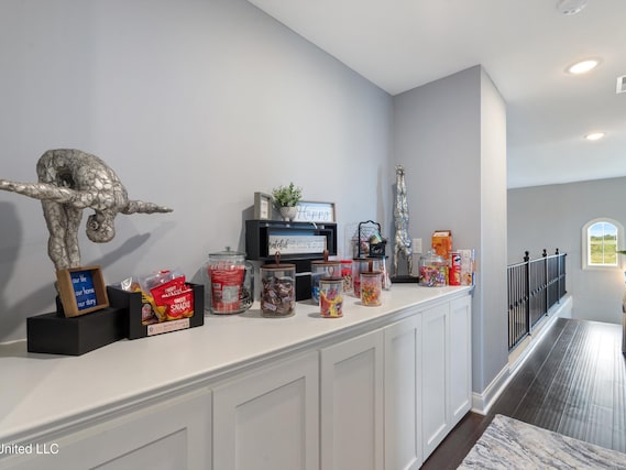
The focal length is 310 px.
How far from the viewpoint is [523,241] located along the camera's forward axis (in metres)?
7.61

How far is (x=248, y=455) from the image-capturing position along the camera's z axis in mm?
852

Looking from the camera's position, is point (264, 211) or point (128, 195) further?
point (264, 211)

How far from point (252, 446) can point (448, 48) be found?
2.38m

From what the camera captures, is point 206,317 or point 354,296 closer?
point 206,317

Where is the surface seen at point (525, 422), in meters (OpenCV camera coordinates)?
(1.40, 1.23, 2.05)

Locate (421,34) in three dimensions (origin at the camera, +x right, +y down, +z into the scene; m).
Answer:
(0.66, -1.21, 1.89)

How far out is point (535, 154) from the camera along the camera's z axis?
4.54m

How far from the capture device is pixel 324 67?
204 centimetres

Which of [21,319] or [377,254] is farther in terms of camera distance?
[377,254]

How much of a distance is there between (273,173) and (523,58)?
1898 millimetres

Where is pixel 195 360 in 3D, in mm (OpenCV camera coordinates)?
(-300, 320, 806)

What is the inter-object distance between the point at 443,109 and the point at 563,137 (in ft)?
8.02

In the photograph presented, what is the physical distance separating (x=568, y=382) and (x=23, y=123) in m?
3.80

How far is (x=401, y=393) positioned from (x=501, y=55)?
2.20 m

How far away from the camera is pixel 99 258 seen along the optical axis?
3.73 feet

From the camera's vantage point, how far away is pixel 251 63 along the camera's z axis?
1623mm

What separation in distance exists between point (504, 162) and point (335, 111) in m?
1.60

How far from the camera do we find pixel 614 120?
126 inches

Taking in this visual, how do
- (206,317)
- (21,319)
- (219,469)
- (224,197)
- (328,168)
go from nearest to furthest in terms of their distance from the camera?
1. (219,469)
2. (21,319)
3. (206,317)
4. (224,197)
5. (328,168)

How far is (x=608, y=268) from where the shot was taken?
6.56 metres

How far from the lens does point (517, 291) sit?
358 centimetres

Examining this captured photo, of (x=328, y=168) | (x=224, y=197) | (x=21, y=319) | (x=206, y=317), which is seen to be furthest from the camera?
(x=328, y=168)
